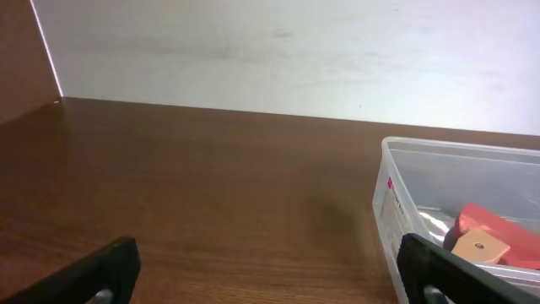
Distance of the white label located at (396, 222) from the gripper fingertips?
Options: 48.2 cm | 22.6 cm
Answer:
22.6 cm
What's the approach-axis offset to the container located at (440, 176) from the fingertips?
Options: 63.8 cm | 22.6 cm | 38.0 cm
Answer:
22.6 cm
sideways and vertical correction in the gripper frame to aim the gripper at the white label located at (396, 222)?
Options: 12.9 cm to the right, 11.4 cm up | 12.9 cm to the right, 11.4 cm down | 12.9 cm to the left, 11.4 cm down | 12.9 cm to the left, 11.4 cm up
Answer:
12.9 cm to the right, 11.4 cm down
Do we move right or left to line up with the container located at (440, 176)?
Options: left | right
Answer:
right
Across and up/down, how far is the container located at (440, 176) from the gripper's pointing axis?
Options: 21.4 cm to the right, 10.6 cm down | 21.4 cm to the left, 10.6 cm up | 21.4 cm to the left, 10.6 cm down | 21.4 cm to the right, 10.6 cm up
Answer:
21.4 cm to the right, 10.6 cm down
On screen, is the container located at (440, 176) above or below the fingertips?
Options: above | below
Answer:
above
